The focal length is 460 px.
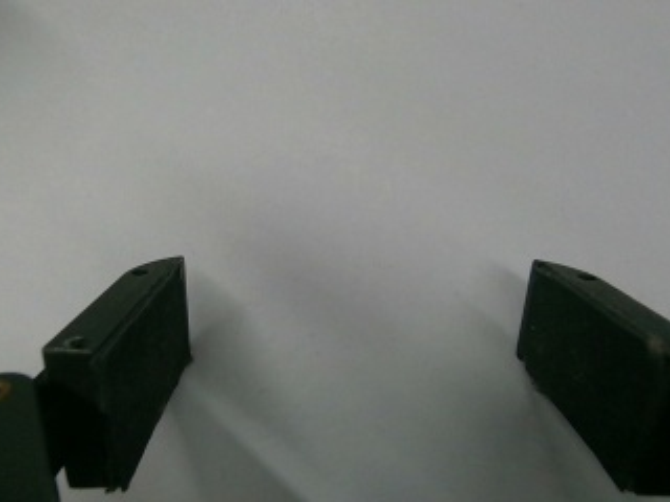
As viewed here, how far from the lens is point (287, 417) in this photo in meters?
0.095

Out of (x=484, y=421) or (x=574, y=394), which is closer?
(x=574, y=394)

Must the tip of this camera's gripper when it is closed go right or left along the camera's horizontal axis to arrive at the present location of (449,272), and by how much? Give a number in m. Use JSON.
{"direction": "right", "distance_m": 0.026}

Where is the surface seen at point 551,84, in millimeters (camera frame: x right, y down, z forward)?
(70, -54, 150)

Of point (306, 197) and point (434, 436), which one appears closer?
point (434, 436)

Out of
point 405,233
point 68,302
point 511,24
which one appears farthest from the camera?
point 511,24

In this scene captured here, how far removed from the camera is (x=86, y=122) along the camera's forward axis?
13.1 centimetres

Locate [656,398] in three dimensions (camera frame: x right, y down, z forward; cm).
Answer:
(4.3, 2.0, 6.3)

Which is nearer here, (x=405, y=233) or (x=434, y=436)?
(x=434, y=436)

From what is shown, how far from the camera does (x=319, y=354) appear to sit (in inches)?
4.02

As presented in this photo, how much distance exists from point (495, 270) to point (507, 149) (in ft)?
0.135

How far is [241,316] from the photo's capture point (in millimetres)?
105

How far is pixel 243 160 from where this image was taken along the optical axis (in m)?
0.128

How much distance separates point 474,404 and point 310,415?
1.39 inches

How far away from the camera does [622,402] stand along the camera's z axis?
6.8cm

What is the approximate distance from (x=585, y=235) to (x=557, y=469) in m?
0.060

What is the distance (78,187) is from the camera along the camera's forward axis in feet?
0.392

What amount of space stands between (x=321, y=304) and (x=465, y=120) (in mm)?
75

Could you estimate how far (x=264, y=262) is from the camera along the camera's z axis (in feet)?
0.369

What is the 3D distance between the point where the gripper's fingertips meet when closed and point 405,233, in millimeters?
21

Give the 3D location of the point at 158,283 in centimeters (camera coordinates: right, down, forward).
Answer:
(-3.0, 0.5, 7.4)

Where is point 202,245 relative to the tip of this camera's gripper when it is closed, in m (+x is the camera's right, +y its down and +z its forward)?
(-0.036, -0.010, 0.001)

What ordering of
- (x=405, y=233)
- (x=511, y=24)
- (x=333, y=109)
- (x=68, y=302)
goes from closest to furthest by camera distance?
(x=68, y=302) < (x=405, y=233) < (x=333, y=109) < (x=511, y=24)

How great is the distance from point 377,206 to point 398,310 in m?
0.030

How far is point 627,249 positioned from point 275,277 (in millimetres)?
91

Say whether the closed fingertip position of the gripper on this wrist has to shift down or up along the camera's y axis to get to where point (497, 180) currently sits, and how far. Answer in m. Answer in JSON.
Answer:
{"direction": "up", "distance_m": 0.028}

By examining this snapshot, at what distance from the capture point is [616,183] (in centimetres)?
13.2
